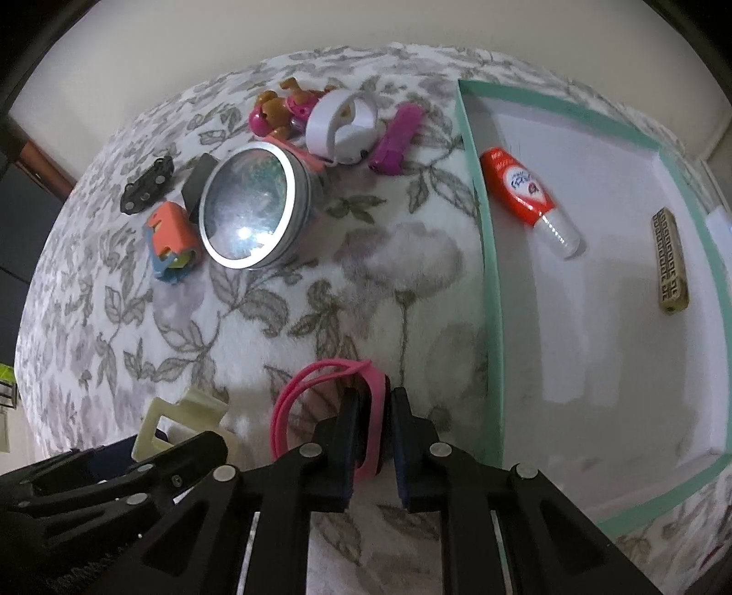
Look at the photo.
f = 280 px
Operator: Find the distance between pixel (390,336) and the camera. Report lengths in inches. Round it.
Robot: 5 inches
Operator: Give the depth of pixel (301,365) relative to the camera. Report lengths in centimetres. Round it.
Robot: 14 centimetres
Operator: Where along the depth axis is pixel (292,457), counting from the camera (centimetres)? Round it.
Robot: 7 centimetres
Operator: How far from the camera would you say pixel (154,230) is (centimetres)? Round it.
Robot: 16 centimetres
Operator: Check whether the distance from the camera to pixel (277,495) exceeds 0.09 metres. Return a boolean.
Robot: False
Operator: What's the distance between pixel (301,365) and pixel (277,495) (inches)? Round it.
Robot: 3 inches
